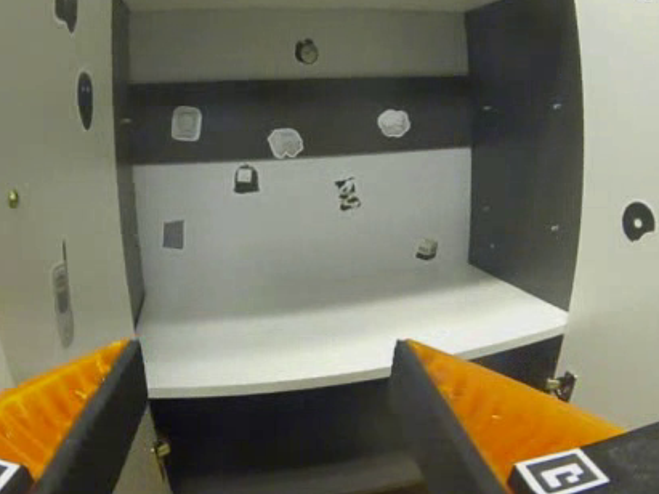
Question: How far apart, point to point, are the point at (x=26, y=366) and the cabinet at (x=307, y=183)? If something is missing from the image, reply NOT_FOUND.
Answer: Around 54.4 cm, point to point.

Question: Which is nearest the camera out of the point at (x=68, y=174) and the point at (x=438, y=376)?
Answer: Closer: the point at (x=438, y=376)

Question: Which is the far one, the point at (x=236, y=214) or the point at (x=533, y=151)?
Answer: The more distant is the point at (x=236, y=214).

